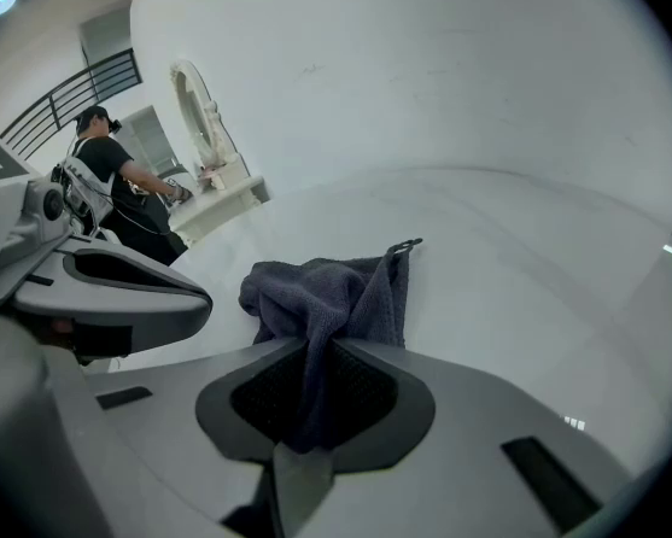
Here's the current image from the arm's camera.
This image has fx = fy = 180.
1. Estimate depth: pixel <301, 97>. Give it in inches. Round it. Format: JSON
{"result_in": 14}
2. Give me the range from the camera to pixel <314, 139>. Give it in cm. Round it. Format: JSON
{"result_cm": 43}
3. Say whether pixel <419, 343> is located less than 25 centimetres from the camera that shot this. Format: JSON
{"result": true}
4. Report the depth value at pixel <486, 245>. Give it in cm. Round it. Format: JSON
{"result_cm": 16}
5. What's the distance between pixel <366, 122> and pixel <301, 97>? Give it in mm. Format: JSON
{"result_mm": 205}
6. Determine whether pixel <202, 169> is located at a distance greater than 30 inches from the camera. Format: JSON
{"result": true}
